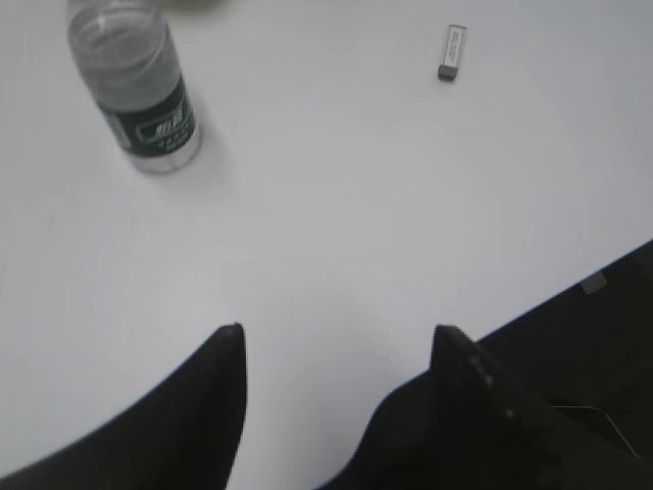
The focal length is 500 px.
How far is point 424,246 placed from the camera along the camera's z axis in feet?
1.210

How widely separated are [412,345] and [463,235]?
9.3 centimetres

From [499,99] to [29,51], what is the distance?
39.7 centimetres

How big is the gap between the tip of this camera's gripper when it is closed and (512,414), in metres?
0.049

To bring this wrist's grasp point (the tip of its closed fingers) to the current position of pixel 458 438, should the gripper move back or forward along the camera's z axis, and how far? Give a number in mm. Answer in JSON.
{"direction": "back", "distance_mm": 22}

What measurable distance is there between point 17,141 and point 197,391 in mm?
382

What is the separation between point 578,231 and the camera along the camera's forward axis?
14.91 inches

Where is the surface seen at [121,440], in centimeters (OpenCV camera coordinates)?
(-2.9, 3.1, 7.3)

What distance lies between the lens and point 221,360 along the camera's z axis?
9.8 cm

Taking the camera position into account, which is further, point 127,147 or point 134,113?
point 127,147

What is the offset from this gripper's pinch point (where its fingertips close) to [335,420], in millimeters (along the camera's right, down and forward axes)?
(3, 87, 198)

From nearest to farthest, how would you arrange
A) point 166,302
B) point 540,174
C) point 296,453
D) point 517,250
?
1. point 296,453
2. point 166,302
3. point 517,250
4. point 540,174

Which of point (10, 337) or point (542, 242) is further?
point (542, 242)

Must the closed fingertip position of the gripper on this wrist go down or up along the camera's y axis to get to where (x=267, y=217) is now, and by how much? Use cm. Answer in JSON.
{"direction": "up", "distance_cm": 4.2}

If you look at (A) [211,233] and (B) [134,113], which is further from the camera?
(A) [211,233]

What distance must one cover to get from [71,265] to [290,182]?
16.5 cm

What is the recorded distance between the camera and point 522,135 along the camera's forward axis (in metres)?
0.413

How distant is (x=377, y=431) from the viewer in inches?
12.45

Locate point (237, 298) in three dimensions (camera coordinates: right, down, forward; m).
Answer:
(-0.062, 0.050, 0.347)

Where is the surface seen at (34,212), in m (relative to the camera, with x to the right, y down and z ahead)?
(-0.211, -0.010, 0.366)

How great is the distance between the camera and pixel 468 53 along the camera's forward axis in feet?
1.462

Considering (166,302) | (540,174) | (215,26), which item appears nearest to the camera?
(166,302)

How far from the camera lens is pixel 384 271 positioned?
0.360 meters

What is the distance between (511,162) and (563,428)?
35.3cm

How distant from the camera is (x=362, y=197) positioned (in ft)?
1.258

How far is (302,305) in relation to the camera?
1.139 feet

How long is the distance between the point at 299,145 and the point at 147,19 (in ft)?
0.488
